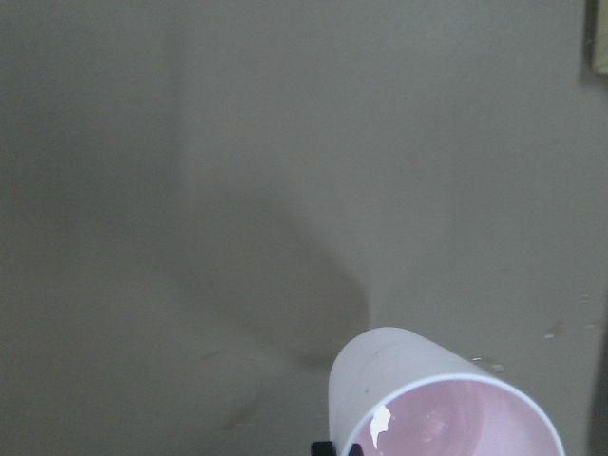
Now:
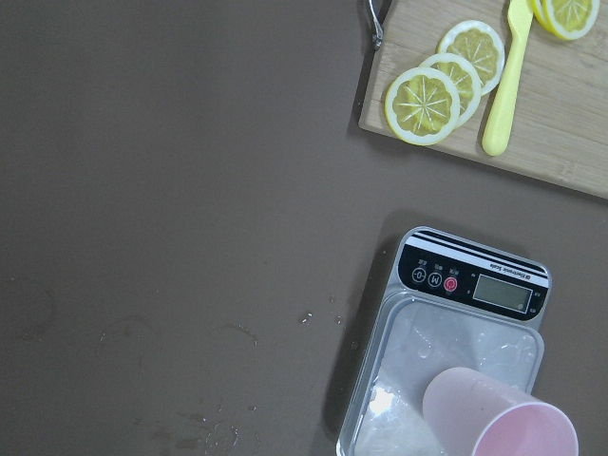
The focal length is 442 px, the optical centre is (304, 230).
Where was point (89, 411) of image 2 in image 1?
out of view
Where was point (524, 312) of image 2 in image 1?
out of view
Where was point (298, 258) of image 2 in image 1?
[576, 248]
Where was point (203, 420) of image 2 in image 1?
out of view
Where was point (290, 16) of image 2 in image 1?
out of view
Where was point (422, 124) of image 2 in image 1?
out of view
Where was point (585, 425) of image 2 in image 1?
out of view
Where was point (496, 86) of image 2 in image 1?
out of view
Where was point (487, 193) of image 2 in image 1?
out of view
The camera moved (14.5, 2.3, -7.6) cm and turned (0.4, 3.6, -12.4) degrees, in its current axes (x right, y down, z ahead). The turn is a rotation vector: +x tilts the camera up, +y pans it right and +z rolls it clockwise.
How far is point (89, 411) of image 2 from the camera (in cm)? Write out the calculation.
Same point in image 1: out of view, so can't triangulate
Depth ≈ 32.9 cm
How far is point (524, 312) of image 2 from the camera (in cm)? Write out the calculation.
Same point in image 1: out of view, so can't triangulate
Depth ≈ 37.5 cm
